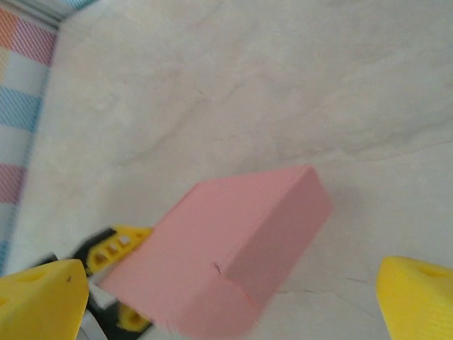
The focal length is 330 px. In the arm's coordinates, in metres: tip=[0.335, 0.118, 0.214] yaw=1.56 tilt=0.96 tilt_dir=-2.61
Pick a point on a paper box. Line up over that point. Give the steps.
Paper box: pixel (233, 246)
Going straight down, the gripper lands at: (391, 264)
Gap right in the image: about -0.059 m
Gap up in the image: about 0.011 m
Image right, in the arm's axes = (cos(yaw), sin(yaw)) = (cos(1.56), sin(1.56)) = (0.011, 1.000)
Image up, in the arm's axes = (-sin(yaw), cos(yaw)) = (-1.000, 0.011)
Move = gap right * image right + gap up * image up = -0.059 * (0.011, 1.000) + 0.011 * (-1.000, 0.011) = (-0.012, -0.059) m
Target = tip + move = (0.335, 0.118) + (-0.012, -0.059) = (0.323, 0.059) m
Length of the move = sqrt((-0.012)^2 + (-0.059)^2) = 0.060 m
Lined up before the move (within 0.02 m)? 0.060 >= 0.02, so no
